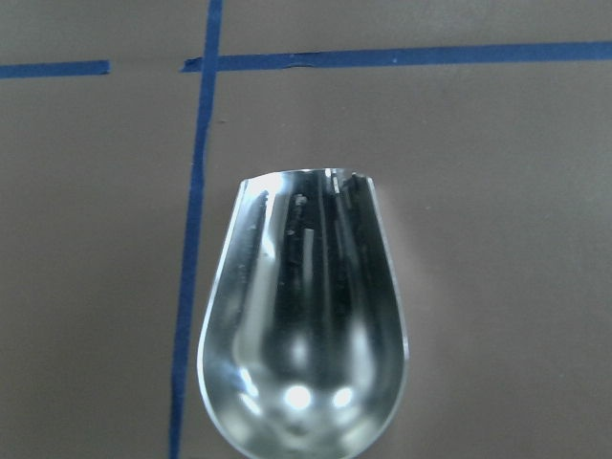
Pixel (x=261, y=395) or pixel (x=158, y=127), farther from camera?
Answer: Pixel (x=158, y=127).
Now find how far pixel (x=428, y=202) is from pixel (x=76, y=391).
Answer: 24.3 centimetres.
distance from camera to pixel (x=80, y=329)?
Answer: 27.9 centimetres.
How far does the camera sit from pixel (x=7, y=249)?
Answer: 29.8 centimetres.
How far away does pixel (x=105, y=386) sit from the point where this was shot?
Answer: 27.1 centimetres.
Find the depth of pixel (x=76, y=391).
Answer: 27.5 centimetres.
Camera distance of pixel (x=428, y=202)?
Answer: 24.1 centimetres.
